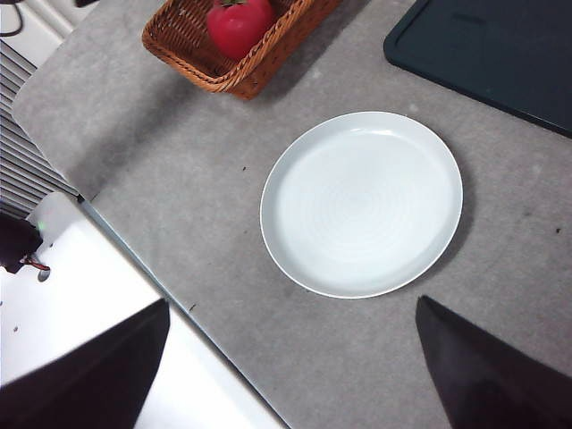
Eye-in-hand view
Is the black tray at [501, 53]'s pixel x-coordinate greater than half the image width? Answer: yes
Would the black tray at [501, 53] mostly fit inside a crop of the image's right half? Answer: yes
